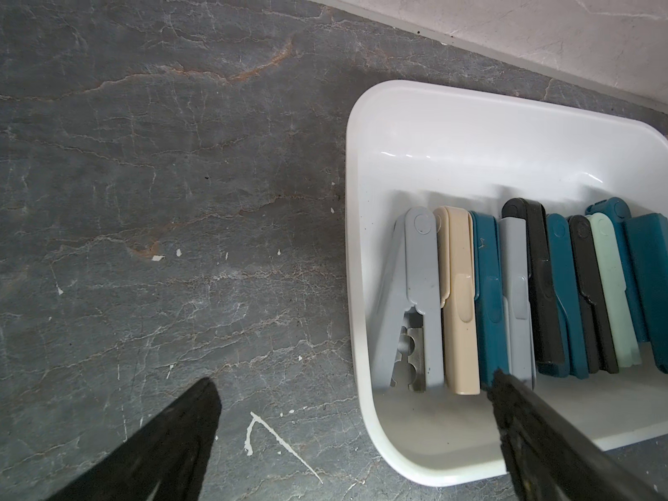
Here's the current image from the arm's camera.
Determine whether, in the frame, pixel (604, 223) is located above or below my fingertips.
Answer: above
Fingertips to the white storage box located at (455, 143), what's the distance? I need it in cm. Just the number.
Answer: 24.5
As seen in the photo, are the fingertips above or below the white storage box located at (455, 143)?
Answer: below
